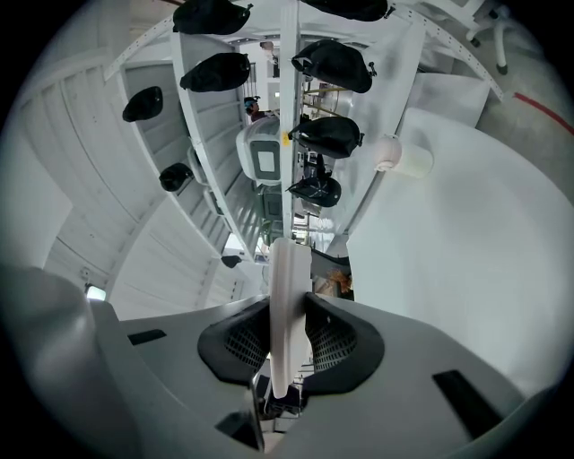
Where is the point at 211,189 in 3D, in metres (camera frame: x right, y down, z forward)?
(-0.606, -0.315, 0.908)

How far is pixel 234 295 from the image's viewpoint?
416.5 centimetres

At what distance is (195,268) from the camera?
2.48m

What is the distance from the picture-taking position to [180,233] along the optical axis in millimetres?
2031

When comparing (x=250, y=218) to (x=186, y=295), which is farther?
(x=186, y=295)

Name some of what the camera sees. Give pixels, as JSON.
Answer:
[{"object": "calculator", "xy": [290, 305]}]

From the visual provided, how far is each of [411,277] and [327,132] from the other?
1.690 ft

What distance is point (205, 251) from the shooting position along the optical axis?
9.269ft

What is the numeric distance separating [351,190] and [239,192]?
2.802 ft

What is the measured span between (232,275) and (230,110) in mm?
4556

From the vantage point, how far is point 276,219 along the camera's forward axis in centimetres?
107.2

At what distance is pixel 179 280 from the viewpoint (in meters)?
2.00

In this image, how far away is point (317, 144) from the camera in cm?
45.0

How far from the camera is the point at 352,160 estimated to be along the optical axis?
2.372 feet

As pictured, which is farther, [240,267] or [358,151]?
[240,267]

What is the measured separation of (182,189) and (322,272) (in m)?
1.31

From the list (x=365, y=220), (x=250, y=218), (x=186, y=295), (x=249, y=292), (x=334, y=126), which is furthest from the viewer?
(x=249, y=292)

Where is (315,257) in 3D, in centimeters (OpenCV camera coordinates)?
(15.6, 17.9, 91.7)
